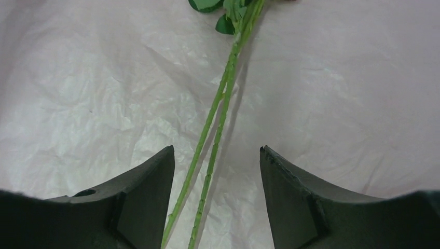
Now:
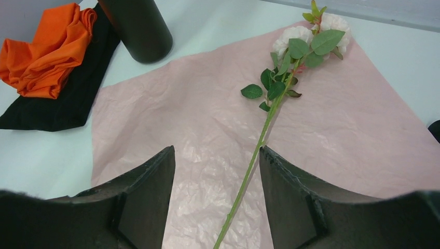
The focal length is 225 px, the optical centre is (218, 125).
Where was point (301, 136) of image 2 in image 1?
[302, 76]
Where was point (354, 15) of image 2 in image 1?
out of view
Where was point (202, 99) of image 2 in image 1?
[123, 11]
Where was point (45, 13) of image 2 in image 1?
out of view
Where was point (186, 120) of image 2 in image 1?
[98, 54]
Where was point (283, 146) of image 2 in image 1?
[269, 97]
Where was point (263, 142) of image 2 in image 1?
[236, 92]
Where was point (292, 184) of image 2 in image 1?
on the gripper
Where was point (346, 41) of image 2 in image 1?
out of view
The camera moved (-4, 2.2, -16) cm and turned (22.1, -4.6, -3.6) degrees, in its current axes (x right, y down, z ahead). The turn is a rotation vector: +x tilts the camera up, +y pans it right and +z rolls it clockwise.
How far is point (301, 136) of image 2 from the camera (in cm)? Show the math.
Match in image 1: (302, 76)
Lens distortion: small
Corrected for the turn = (302, 76) rotated by (-22.1, 4.6, 3.6) degrees = (323, 170)
Shift in y = 170 - 136 = 34 px
Pixels from centre = 170 - 125 = 45 px
Depth = (focal length * move down - pixels from centre * move ahead) / shift = (225 * 2.2 - 45 * (-16)) / 34 = (495 - (-720)) / 34 = 1215 / 34 = 35.7 cm
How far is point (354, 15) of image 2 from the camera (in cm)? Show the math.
Match in image 1: out of view, so can't triangulate
Estimated depth ≈ 46.4 cm
